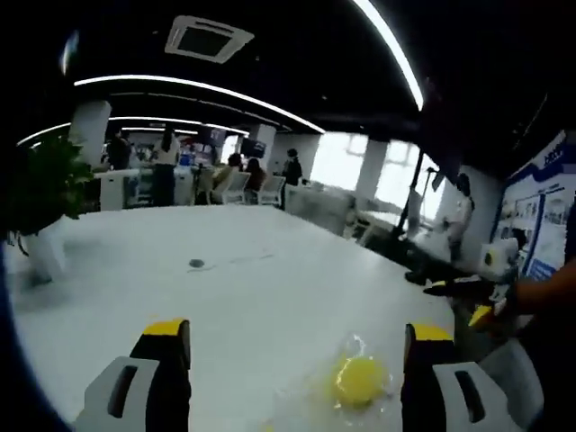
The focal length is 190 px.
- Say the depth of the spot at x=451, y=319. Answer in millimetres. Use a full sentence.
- From the viewpoint of this photo, the spot at x=451, y=319 is 386 millimetres away.
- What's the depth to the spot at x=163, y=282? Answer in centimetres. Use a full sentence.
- The spot at x=163, y=282 lies at roughly 32.2 centimetres from the camera.
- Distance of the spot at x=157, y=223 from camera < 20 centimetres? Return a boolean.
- false
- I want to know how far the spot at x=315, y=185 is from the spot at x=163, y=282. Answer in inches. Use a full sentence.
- The straight-line distance between the spot at x=315, y=185 and the spot at x=163, y=282 is 182.3 inches.
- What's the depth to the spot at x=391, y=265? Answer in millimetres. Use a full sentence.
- Relative to the camera, the spot at x=391, y=265 sits at a depth of 713 millimetres.
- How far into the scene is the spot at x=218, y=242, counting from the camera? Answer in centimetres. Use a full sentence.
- The camera sees the spot at x=218, y=242 at a depth of 57.0 centimetres.
